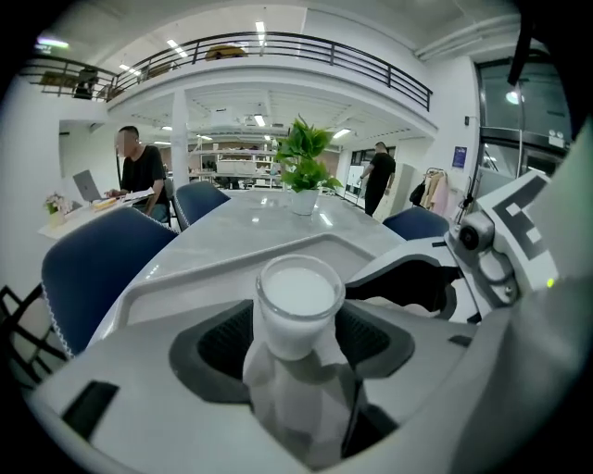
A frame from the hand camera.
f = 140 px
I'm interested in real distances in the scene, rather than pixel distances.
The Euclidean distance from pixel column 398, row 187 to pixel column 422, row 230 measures 11 ft.
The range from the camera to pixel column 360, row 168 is 16 ft.
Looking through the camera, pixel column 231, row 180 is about 12 ft away.
